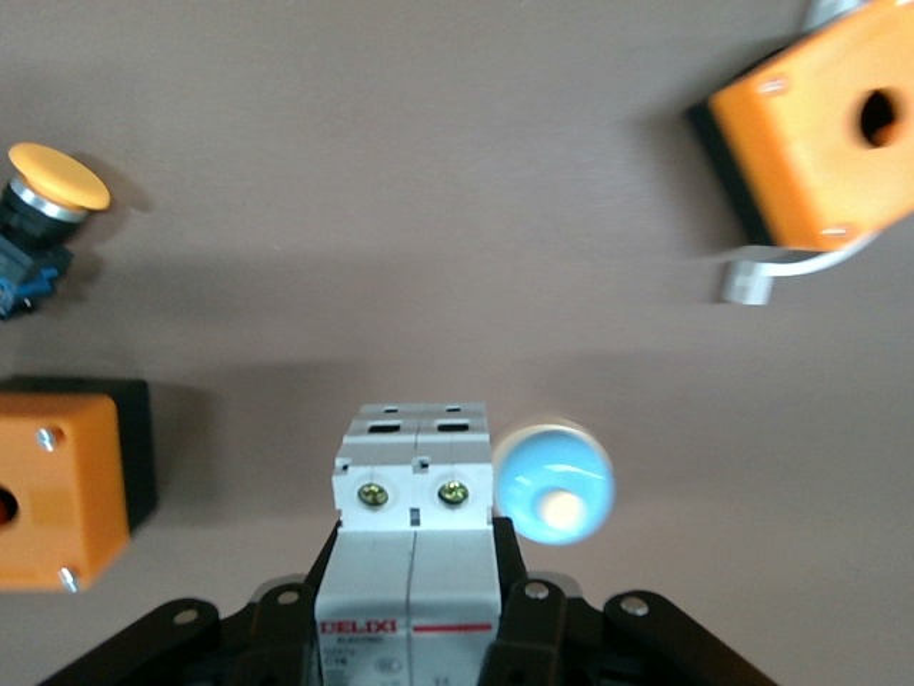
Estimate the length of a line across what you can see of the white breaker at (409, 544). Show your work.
Physical size ≈ 3.7 cm
Edges: (334, 544), (493, 544)
Size in the image = 493 - 334 = 159 px
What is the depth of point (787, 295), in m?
0.286
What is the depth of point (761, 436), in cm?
30.4
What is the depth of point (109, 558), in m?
0.261
